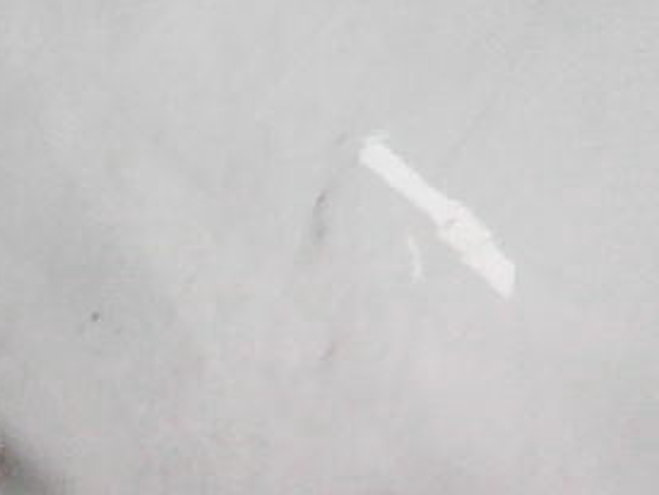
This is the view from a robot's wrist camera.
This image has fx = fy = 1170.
### What's the depth to the point at (229, 277)?
Approx. 275 millimetres

### Is the point at (107, 275) less than 400 millimetres out from the lens?
Yep

### How far into the scene is the point at (316, 457), counting from the camera?
Approx. 251 millimetres

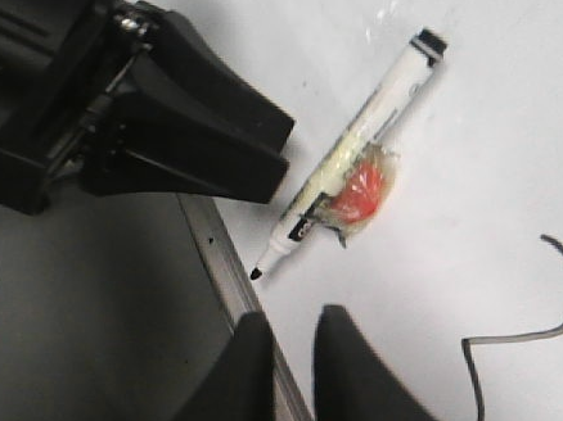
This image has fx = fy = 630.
### What's the depth to the marker at (374, 127)?
Approx. 273 millimetres

### Is the point at (287, 80) less than 200 millimetres out from the lens?
Nope

### How far into the scene is the point at (275, 321), counting from the camera?
Approx. 324 millimetres

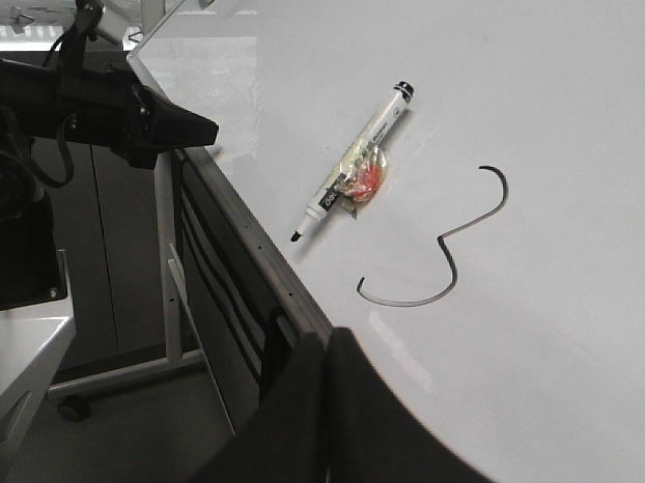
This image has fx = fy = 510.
### What's the depth to the marker at (382, 121)?
Approx. 352 millimetres

### Is the castor at (74, 408) less than 740 millimetres out from the lens?
Nope

### How far into the scene is the point at (337, 120), counting from the camera?
Approx. 422 millimetres

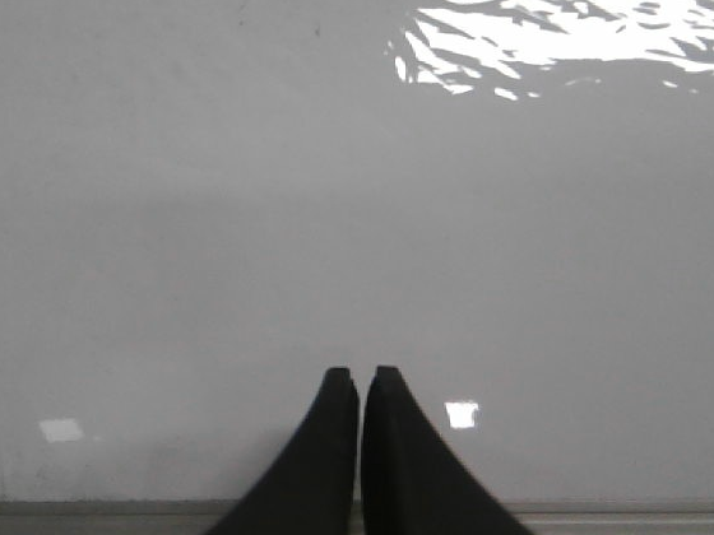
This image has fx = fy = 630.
### What's the depth to the bare board at (337, 184)?
Approx. 158 millimetres

### Is the point at (583, 382) less than 300 millimetres out from the lens?
Yep

### How far into the scene is the point at (244, 82), counting from the camera?
Approx. 162 millimetres

